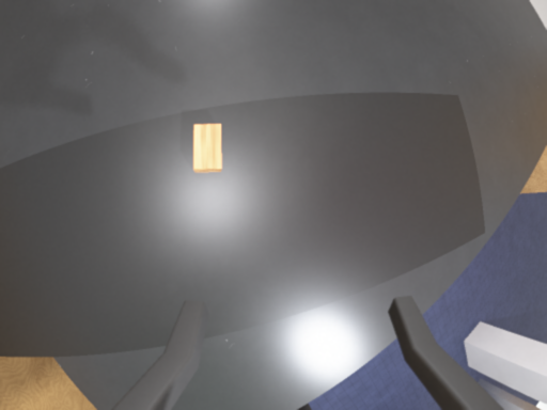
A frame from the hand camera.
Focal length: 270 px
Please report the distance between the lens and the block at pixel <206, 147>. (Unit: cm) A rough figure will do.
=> 21
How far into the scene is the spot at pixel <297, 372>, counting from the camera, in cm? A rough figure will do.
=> 24
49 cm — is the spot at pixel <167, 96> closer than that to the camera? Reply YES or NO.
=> YES.
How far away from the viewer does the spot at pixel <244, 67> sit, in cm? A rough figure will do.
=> 23
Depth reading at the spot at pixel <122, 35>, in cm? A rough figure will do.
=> 21
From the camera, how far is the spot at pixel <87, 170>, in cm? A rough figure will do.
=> 20
